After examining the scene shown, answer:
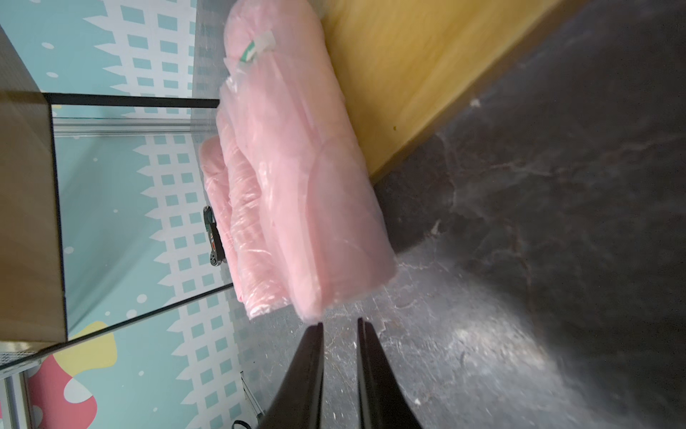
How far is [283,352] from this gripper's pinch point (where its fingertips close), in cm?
27.8

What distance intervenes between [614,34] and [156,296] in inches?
33.77

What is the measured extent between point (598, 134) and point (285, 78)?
0.335ft

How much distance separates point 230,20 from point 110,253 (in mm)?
755

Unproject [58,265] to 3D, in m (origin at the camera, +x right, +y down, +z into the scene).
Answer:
(-0.206, 0.040, 0.177)

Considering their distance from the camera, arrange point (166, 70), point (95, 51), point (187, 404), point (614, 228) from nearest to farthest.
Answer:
1. point (614, 228)
2. point (95, 51)
3. point (166, 70)
4. point (187, 404)

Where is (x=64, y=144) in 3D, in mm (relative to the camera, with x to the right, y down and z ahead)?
(-701, -150, 614)

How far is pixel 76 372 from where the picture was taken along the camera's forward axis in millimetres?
547

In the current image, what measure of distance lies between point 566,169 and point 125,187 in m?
0.883

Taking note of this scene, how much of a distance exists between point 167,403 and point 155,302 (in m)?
0.240

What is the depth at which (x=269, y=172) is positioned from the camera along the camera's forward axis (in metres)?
0.097

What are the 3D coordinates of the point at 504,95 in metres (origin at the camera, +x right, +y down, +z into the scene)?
(0.054, -0.034, 0.078)

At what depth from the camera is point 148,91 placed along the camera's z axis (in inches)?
23.78

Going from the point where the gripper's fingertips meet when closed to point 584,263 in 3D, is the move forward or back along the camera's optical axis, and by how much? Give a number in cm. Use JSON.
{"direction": "back", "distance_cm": 2.6}

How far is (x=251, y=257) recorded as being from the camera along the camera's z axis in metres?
0.131

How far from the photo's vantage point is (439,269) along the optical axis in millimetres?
108

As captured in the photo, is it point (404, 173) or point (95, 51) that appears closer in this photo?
point (404, 173)

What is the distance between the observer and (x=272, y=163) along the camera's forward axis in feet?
0.315

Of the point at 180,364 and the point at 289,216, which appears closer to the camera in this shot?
the point at 289,216

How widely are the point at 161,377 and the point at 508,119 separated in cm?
86.8

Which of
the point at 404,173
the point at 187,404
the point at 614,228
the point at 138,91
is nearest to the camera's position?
the point at 614,228

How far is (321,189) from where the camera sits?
90 millimetres

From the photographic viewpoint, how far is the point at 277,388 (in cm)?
38.9

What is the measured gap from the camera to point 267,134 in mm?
98

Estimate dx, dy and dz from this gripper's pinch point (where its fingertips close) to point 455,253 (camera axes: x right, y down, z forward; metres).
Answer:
(0.049, -0.033, 0.005)

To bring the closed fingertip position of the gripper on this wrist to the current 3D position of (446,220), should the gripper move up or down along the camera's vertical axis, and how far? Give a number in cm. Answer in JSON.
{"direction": "up", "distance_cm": 4.5}

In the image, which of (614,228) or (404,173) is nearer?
(614,228)
